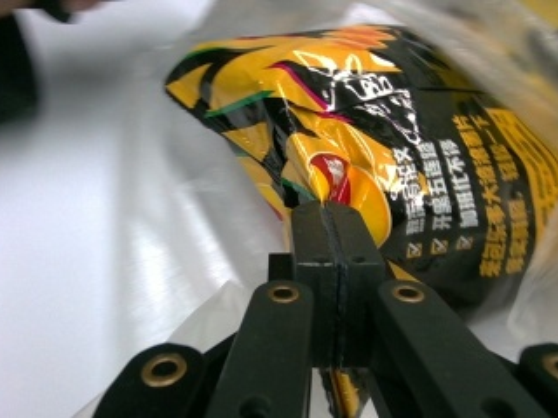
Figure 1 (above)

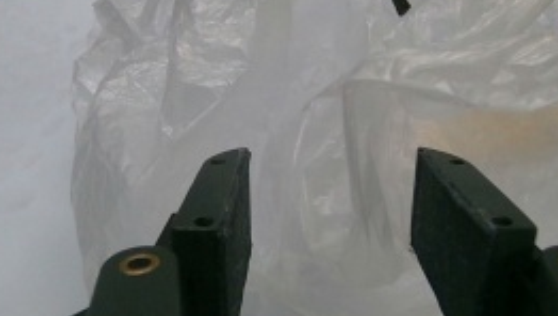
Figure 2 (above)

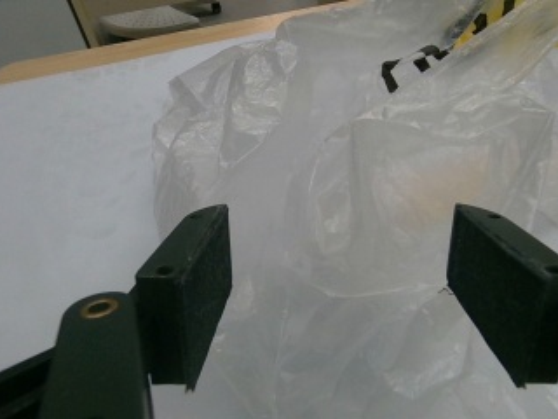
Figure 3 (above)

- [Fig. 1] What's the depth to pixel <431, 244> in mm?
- 124 mm
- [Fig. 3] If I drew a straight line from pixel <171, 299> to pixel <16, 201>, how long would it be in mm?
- 229 mm
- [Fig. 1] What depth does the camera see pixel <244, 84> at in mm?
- 130 mm
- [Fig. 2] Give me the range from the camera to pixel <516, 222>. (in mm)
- 71 mm
